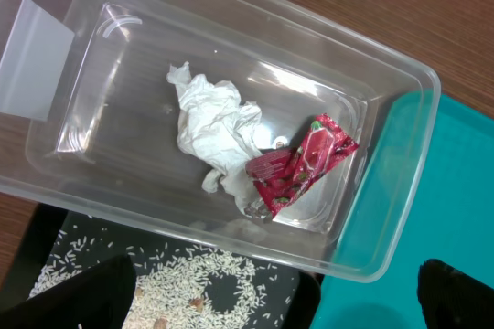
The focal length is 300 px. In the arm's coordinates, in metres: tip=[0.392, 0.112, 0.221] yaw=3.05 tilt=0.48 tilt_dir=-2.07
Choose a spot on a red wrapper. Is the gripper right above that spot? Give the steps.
Red wrapper: at (286, 170)
Where the gripper would land: (235, 195)
Offset right in the image ≈ 0.048 m
Offset up in the image ≈ 0.025 m
Image right, in the arm's axes = (cos(yaw), sin(yaw)) = (cos(3.05), sin(3.05)) = (-0.996, 0.091)
Image up, in the arm's axes = (-sin(yaw), cos(yaw)) = (-0.091, -0.996)
Move = offset right · image right + offset up · image up = 0.048 · (-0.996, 0.091) + 0.025 · (-0.091, -0.996) = (-0.050, -0.021) m
Goal = tip + move = (0.392, 0.112) + (-0.050, -0.021) = (0.342, 0.091) m
Distance to move = √((-0.050)² + (-0.021)²) = 0.054 m
Lined up (within 0.02 m)? 0.054 ≥ 0.02, so no
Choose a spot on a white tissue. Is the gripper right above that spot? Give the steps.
White tissue: at (217, 122)
Where the gripper would land: (235, 195)
Offset right in the image ≈ -0.018 m
Offset up in the image ≈ 0.067 m
Image right, in the arm's axes = (cos(yaw), sin(yaw)) = (cos(3.05), sin(3.05)) = (-0.996, 0.091)
Image up, in the arm's axes = (-sin(yaw), cos(yaw)) = (-0.091, -0.996)
Move = offset right · image right + offset up · image up = -0.018 · (-0.996, 0.091) + 0.067 · (-0.091, -0.996) = (0.012, -0.068) m
Goal = tip + move = (0.392, 0.112) + (0.012, -0.068) = (0.404, 0.044) m
Distance to move = √(0.012² + (-0.068)²) = 0.069 m
Lined up (within 0.02 m)? 0.069 ≥ 0.02, so no
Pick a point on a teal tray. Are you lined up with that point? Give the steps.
Teal tray: at (488, 223)
Where the gripper would land: (235, 195)
Offset right in the image ≈ 0.329 m
Offset up in the image ≈ -0.044 m
Image right, in the arm's axes = (cos(yaw), sin(yaw)) = (cos(3.05), sin(3.05)) = (-0.996, 0.091)
Image up, in the arm's axes = (-sin(yaw), cos(yaw)) = (-0.091, -0.996)
Move = offset right · image right + offset up · image up = 0.329 · (-0.996, 0.091) + (-0.044) · (-0.091, -0.996) = (-0.324, 0.074) m
Goal = tip + move = (0.392, 0.112) + (-0.324, 0.074) = (0.068, 0.186) m
Distance to move = √((-0.324)² + 0.074²) = 0.332 m
Lined up (within 0.02 m)? 0.332 ≥ 0.02, so no
